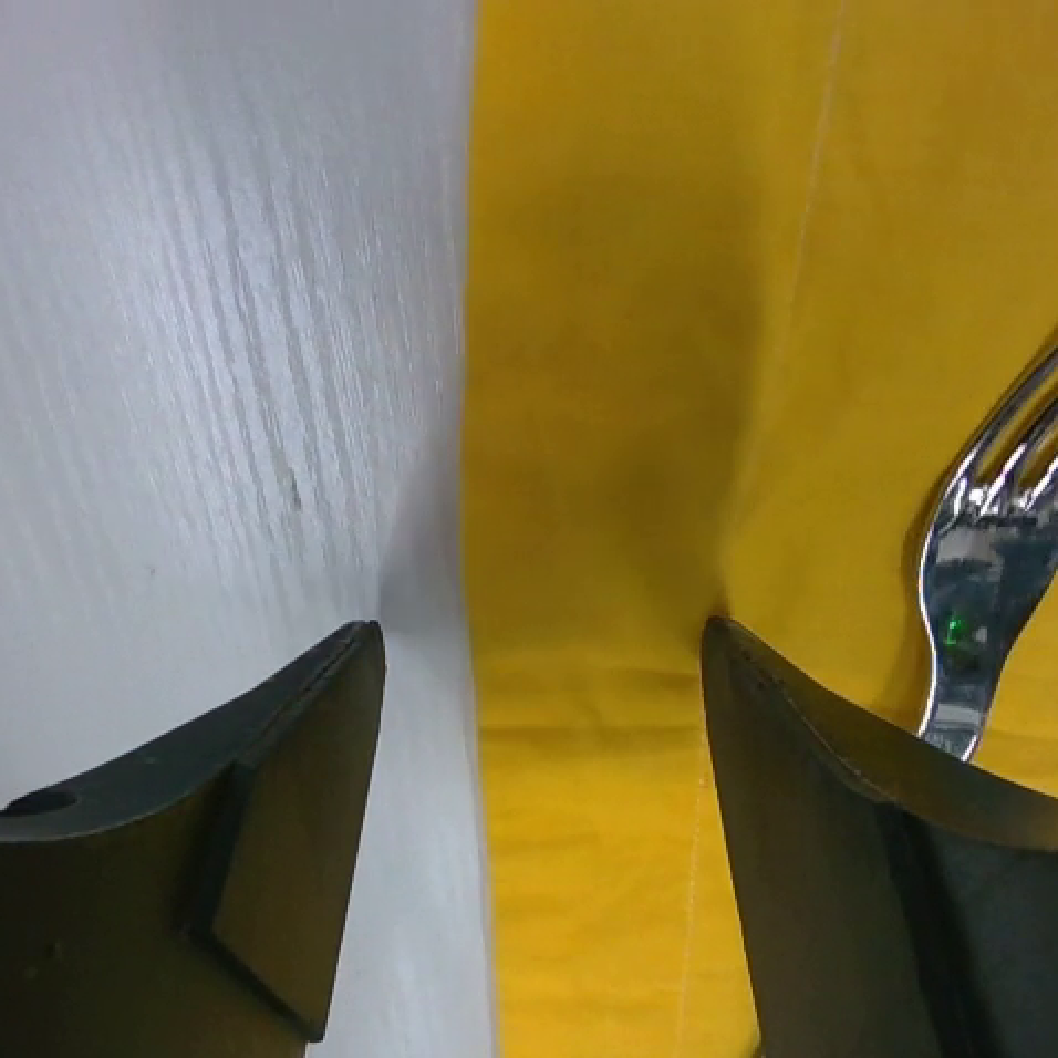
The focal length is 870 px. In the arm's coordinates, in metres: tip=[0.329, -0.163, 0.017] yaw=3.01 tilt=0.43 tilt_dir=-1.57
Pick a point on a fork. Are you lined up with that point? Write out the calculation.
Fork: pixel (1017, 499)
Spot straight below the gripper: (539, 643)
Error right in the picture ≈ 0.072 m
Error up in the picture ≈ 0.030 m
Picture right, in the arm's axes = (cos(yaw), sin(yaw)) = (cos(3.01), sin(3.01)) = (-0.991, 0.131)
Picture up, in the arm's axes = (-sin(yaw), cos(yaw)) = (-0.131, -0.991)
Move = error right · picture right + error up · picture up = 0.072 · (-0.991, 0.131) + 0.030 · (-0.131, -0.991) = (-0.075, -0.020) m
Goal = tip + move = (0.329, -0.163) + (-0.075, -0.020) = (0.254, -0.183) m
Length of the move = √((-0.075)² + (-0.020)²) = 0.078 m
Lined up (within 0.02 m)? 0.078 ≥ 0.02, so no
